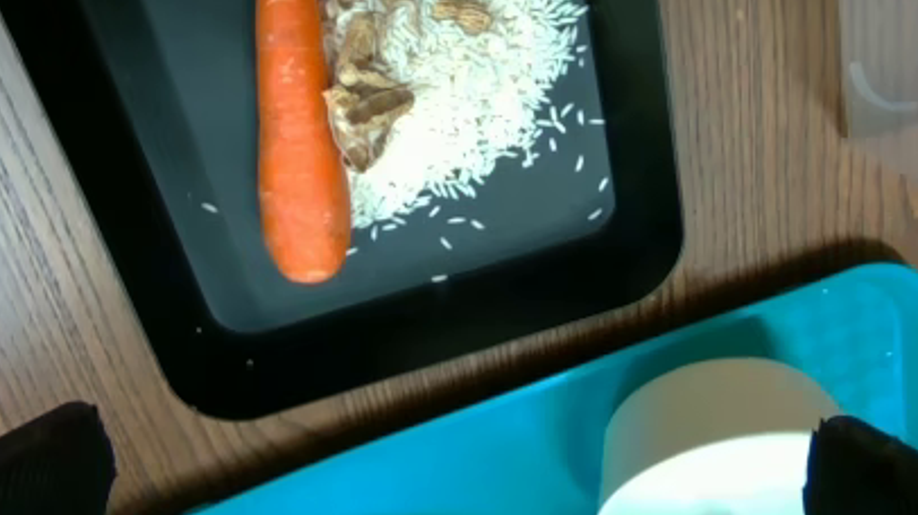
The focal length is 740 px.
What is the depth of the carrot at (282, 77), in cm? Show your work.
Physical size ≈ 2.3 cm
Edge pixels: (257, 81), (327, 72)
Size in the image = sqrt((327 - 257)^2 + (81 - 72)^2) = 71 px
Depth = focal length * physical size / size in the image = 740 * 2.3 / 71 = 24.0 cm
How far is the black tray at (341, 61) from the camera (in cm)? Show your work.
Physical size ≈ 19.3 cm
Edge pixels: (44, 101), (656, 19)
Size in the image = sqrt((656 - 44)^2 + (101 - 19)^2) = 617 px
Depth = focal length * physical size / size in the image = 740 * 19.3 / 617 = 23.1 cm
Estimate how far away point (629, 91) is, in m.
0.269
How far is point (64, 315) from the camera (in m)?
0.273
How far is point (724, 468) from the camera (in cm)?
29.9
